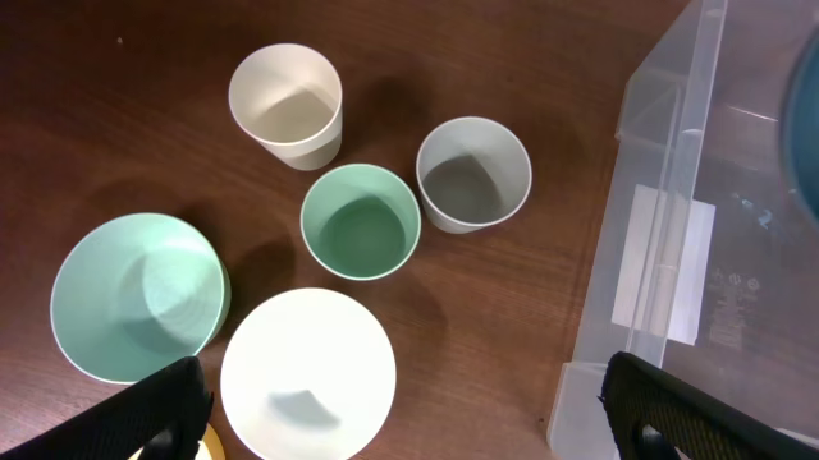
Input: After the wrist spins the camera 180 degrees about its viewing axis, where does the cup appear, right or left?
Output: Right.
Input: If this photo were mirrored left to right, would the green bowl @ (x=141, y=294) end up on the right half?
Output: Yes.
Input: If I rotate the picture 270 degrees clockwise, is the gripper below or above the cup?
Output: Above.
